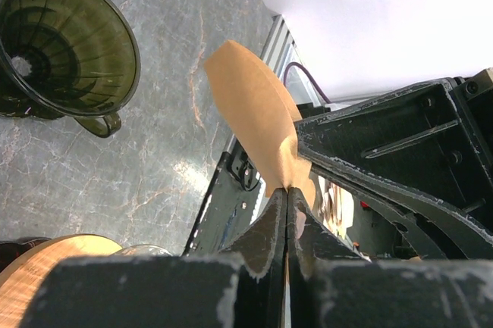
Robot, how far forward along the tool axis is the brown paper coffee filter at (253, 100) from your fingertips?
The along-axis distance from the fingertips to the brown paper coffee filter at (253, 100) works out to 30mm.
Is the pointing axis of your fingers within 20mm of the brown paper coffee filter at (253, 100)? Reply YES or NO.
NO
